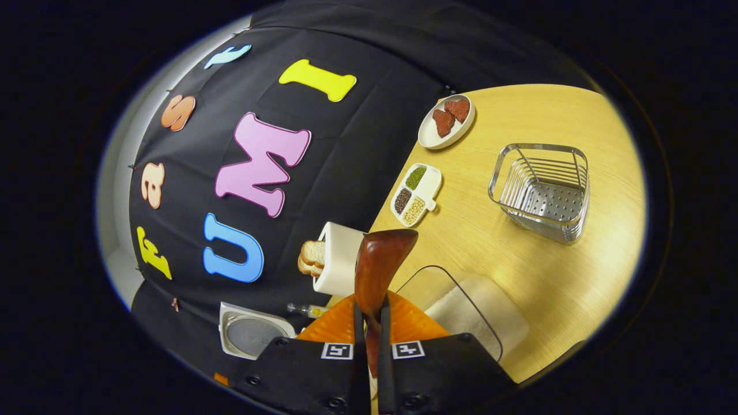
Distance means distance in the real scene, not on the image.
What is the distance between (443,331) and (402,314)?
3.1 cm

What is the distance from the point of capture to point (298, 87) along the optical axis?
49.9cm

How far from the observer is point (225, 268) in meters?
0.610

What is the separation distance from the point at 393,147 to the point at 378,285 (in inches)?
26.12

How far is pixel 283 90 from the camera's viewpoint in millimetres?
488

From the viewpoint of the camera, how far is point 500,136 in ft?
0.835

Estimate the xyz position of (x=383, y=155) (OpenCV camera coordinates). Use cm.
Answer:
(5.5, -24.3, 66.4)

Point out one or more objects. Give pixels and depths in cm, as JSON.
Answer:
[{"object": "table", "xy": [519, 271], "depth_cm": 16.8}]

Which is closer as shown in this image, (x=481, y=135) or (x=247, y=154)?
(x=481, y=135)

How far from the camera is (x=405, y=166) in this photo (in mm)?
559

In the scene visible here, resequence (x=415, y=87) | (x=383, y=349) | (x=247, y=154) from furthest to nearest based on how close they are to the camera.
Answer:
(x=415, y=87) > (x=247, y=154) > (x=383, y=349)

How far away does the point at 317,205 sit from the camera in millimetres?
659

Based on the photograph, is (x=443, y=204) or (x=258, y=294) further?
(x=258, y=294)

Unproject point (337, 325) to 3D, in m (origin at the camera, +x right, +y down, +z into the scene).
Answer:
(-0.018, 0.074, 0.086)

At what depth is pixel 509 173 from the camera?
0.709ft

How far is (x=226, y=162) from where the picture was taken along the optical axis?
512 mm

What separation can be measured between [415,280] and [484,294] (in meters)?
0.171

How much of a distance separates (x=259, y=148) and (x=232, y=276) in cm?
64.1
